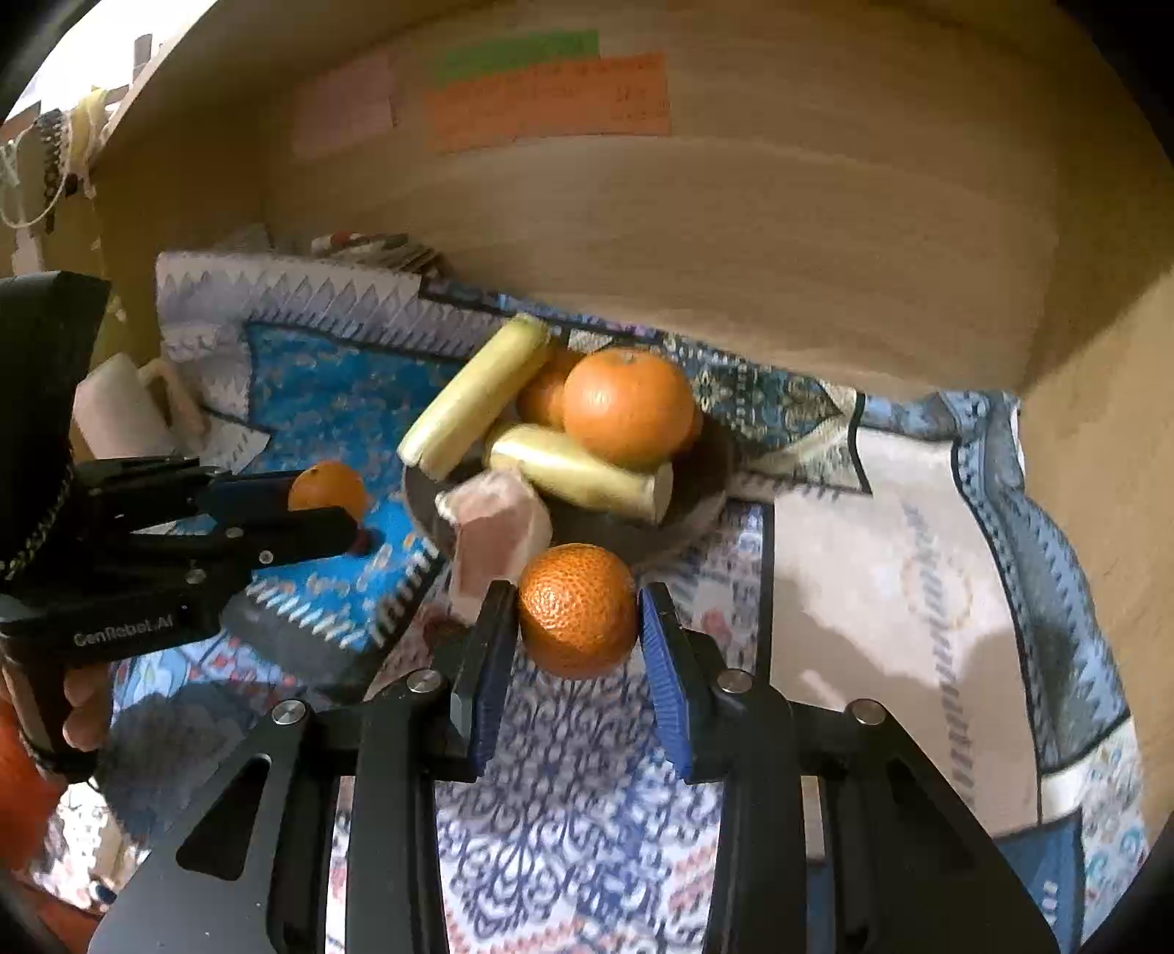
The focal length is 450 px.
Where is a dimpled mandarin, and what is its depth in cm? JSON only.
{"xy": [578, 610], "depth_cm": 10.8}
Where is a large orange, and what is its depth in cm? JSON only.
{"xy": [628, 408], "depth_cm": 19.3}
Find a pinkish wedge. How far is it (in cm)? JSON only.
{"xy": [500, 529], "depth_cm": 19.9}
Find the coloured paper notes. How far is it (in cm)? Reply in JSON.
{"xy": [547, 96], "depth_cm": 23.9}
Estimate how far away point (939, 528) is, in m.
0.221
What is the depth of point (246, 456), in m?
0.327
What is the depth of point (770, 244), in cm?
26.7
